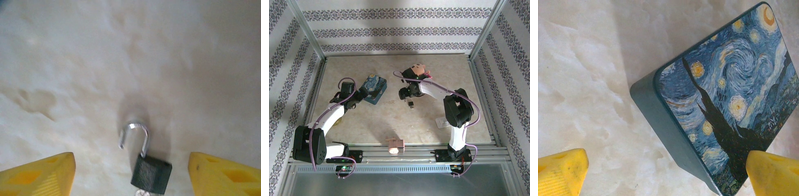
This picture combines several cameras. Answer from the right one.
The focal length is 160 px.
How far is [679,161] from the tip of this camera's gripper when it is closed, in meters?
0.10

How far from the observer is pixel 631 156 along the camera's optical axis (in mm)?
175

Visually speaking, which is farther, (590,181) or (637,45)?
(637,45)

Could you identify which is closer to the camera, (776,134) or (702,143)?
(702,143)

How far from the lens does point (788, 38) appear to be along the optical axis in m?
0.33

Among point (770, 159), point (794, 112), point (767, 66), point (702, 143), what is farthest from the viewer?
point (794, 112)

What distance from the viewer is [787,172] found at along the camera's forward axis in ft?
0.21

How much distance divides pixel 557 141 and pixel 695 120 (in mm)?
126

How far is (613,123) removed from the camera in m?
0.17

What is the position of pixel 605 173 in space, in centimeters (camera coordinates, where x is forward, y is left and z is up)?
(16.2, 6.1, -7.6)

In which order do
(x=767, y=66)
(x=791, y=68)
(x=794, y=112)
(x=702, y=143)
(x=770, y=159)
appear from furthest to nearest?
(x=794, y=112) > (x=791, y=68) > (x=767, y=66) > (x=702, y=143) > (x=770, y=159)

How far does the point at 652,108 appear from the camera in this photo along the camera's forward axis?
0.447 feet

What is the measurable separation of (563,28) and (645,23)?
85 mm

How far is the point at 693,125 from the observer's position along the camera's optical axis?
0.12 meters

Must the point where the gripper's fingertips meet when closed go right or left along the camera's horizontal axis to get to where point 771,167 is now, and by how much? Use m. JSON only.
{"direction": "right", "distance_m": 0.048}

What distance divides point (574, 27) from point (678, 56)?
11.2cm

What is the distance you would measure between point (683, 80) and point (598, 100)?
9.3 centimetres

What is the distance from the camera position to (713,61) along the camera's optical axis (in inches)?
5.34

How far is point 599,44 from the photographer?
16.5 cm

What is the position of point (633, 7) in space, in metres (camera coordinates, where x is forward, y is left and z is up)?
(0.184, 0.037, 0.107)

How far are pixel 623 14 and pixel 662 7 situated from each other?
52 mm

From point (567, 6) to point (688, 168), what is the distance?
202 mm

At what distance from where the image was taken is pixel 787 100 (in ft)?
0.61

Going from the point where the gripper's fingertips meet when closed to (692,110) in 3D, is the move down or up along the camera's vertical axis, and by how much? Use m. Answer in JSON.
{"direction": "up", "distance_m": 0.026}

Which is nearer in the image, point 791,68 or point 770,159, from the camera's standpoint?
point 770,159

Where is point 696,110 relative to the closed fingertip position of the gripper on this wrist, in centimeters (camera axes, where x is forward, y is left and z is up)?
(3.2, -2.3, 2.6)

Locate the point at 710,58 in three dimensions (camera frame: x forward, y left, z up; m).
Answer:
(0.134, -0.038, 0.034)
